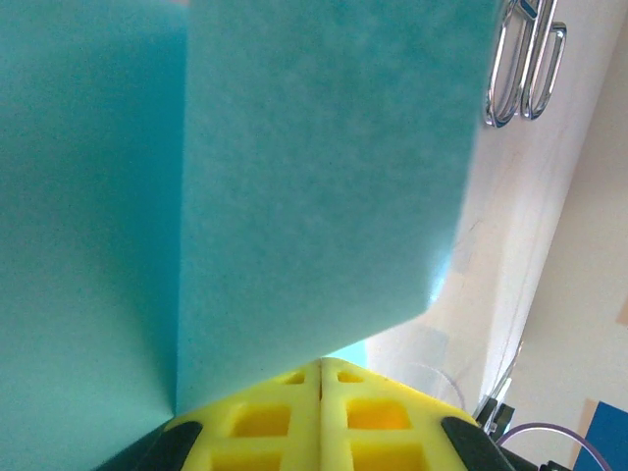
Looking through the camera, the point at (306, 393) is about 73 mm away.
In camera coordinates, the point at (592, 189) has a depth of 578 mm.
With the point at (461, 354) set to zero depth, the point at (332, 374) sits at -172 mm.
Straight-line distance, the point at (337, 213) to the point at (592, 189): 662 mm.
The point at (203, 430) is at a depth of 62 mm.
